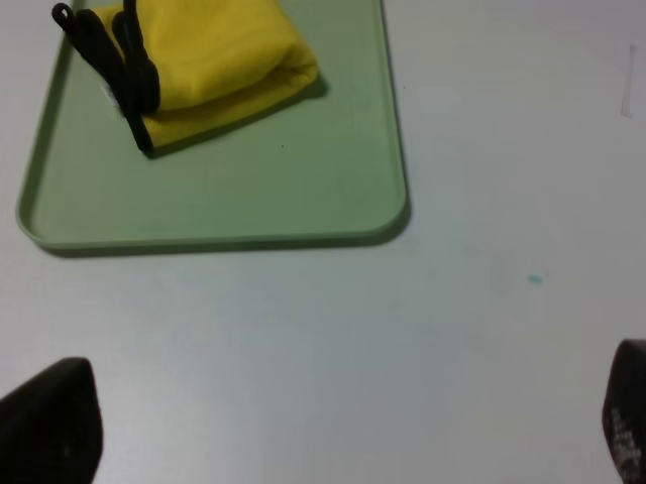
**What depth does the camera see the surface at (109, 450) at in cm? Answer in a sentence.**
The estimated depth of the surface at (109, 450) from the camera is 35.2 centimetres.

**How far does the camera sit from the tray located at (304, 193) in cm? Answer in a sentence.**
In camera coordinates, the tray located at (304, 193) has a depth of 44.1 centimetres.

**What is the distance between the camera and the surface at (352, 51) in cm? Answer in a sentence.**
The photo places the surface at (352, 51) at a depth of 51.8 centimetres.

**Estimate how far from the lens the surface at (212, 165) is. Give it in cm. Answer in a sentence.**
Looking through the camera, the surface at (212, 165) is about 45.6 centimetres away.

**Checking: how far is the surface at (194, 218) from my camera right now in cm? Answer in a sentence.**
Looking through the camera, the surface at (194, 218) is about 43.2 centimetres away.

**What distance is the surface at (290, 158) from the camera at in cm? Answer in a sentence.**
Along the camera's viewing axis, the surface at (290, 158) is 45.8 centimetres out.

